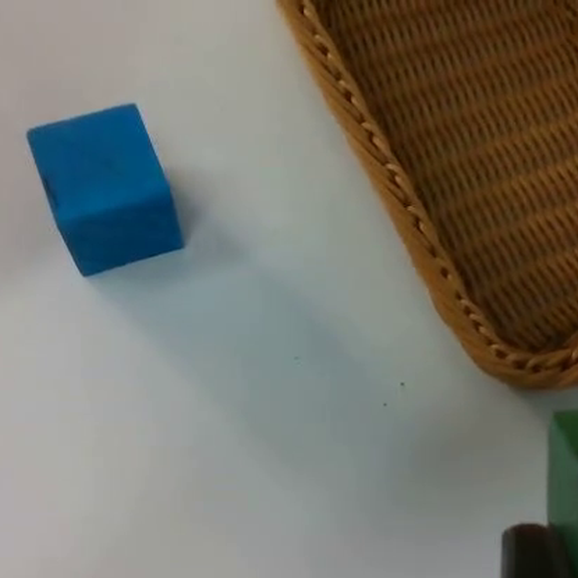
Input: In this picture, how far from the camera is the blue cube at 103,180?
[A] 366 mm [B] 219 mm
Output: A
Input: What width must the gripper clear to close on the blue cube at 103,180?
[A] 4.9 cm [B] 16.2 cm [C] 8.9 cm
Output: A
